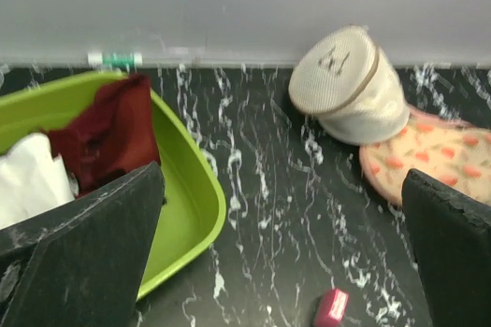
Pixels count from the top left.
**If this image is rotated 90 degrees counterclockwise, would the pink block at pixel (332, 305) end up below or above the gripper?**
above

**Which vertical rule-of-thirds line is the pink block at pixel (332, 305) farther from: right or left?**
left

